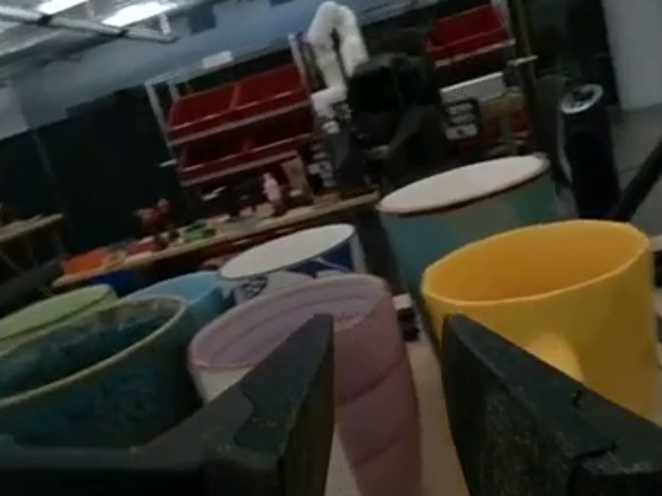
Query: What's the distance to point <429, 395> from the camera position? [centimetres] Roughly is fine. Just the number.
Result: 35
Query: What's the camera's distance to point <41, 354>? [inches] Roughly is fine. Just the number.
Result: 11
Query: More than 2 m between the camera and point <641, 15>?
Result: Yes.
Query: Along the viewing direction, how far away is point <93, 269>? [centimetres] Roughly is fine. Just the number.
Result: 338
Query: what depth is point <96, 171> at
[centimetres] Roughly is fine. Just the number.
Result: 471
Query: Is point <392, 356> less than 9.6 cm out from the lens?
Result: No.
